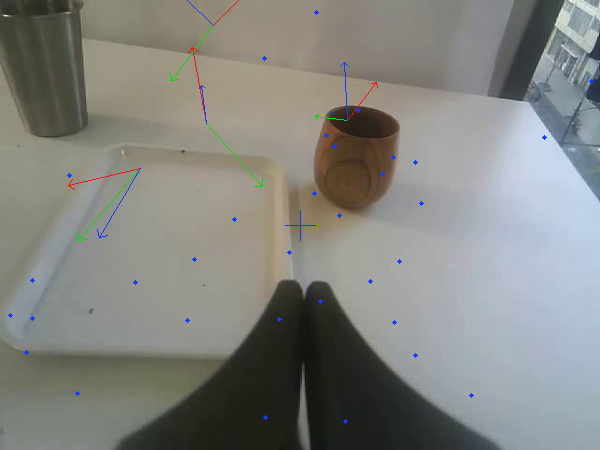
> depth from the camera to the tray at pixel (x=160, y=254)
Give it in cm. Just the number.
35.8
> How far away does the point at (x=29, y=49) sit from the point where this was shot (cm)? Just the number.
41.6
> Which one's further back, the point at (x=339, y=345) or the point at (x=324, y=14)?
point at (x=324, y=14)
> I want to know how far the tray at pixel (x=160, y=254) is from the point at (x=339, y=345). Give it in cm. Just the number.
29.6
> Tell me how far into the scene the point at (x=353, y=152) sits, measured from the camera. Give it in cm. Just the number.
39.5
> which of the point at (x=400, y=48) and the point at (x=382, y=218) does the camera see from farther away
point at (x=400, y=48)
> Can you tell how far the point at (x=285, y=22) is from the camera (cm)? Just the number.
69.1
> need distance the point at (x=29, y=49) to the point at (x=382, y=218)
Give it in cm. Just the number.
35.3
